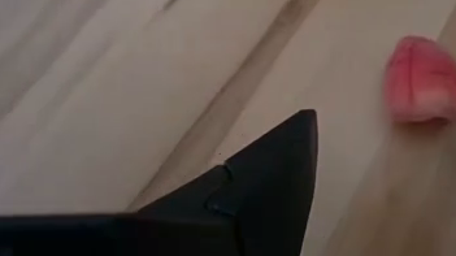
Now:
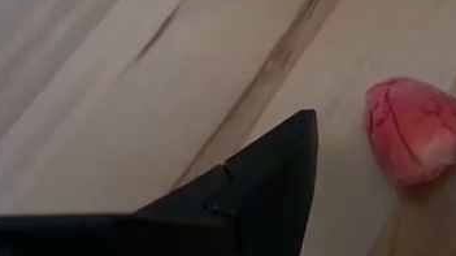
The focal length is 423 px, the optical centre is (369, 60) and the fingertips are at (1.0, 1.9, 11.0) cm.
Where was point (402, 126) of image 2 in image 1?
[414, 71]
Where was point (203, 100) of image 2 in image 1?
[223, 48]
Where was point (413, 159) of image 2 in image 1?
[411, 99]
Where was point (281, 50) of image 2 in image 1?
[292, 5]
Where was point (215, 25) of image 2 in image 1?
out of view
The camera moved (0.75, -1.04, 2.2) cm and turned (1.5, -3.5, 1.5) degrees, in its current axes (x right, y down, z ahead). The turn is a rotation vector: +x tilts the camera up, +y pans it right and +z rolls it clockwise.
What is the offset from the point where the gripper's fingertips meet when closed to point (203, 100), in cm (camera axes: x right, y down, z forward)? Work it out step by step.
Same point in image 1: (223, 48)
Lens distortion: small
Without the rotation = (223, 48) rotated by (-1.5, 3.5, -1.5) degrees = (251, 63)
Parallax in x = 251 - 203 = 48 px
Pixels from centre = 251 - 369 = -118 px
Depth = (focal length * move right - pixels from centre * move ahead) / parallax = (423 * 0.75 - (-118) * 2.2) / 48 = (317.25 - (-259.6)) / 48 = 576.85 / 48 = 12.0 cm
Right of the camera = (x - centre x) * depth / focal length = (203 - 369) * 12.0 / 423 = -4.7 cm
Down from the camera = (y - centre y) * depth / focal length = (100 - 60) * 12.0 / 423 = 1.1 cm
Offset = (right, down, depth) - fingertips = (-4.7, 1.1, 12.0) - (1.0, 1.9, 11.0) = (-5.7, -0.8, 1.0) cm
Is that point where the fingertips would close? no
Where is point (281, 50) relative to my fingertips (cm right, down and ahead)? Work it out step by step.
Same point in image 1: (292, 5)
Lens distortion: small
Without the rotation = (292, 5) rotated by (-1.5, 3.5, -1.5) degrees = (317, 18)
Parallax in x = 317 - 281 = 36 px
Pixels from centre = 317 - 369 = -52 px
Depth = (focal length * move right - pixels from centre * move ahead) / parallax = (423 * 0.75 - (-52) * 2.2) / 36 = (317.25 - (-114.4)) / 36 = 431.65 / 36 = 12.0 cm
Right of the camera = (x - centre x) * depth / focal length = (281 - 369) * 12.0 / 423 = -2.5 cm
Down from the camera = (y - centre y) * depth / focal length = (50 - 60) * 12.0 / 423 = -0.3 cm
Offset = (right, down, depth) - fingertips = (-2.5, -0.3, 12.0) - (1.0, 1.9, 11.0) = (-3.5, -2.2, 1.0) cm
Is that point where the fingertips would close? no
